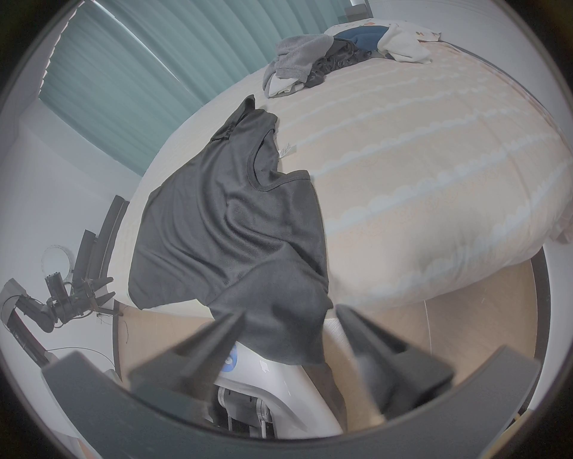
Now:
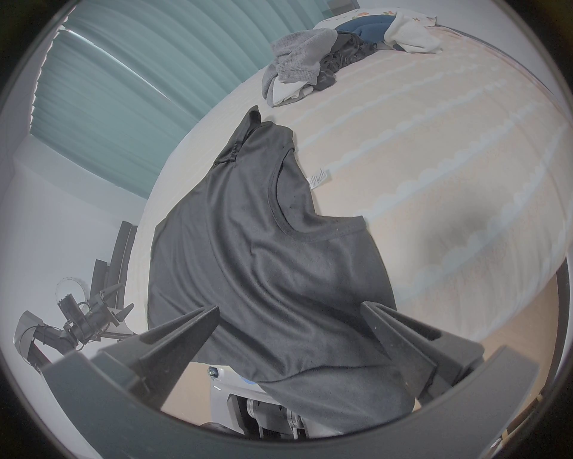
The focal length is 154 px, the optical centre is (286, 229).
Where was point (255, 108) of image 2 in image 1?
[251, 96]
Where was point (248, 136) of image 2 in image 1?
[242, 119]
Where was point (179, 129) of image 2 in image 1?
[183, 111]
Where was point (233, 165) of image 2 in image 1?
[226, 142]
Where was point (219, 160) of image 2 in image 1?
[215, 137]
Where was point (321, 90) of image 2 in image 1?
[310, 88]
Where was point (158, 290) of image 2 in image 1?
[144, 247]
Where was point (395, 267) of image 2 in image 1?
[328, 208]
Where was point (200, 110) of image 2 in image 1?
[206, 95]
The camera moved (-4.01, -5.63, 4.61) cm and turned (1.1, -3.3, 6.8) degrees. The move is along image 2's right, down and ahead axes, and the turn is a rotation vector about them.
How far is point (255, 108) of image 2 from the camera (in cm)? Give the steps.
Match in image 1: (251, 96)
Lens distortion: too large to triangulate
Depth ≈ 24.9 cm
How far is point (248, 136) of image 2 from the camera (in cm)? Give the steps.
Match in image 1: (242, 119)
Lens distortion: too large to triangulate
Depth ≈ 27.9 cm
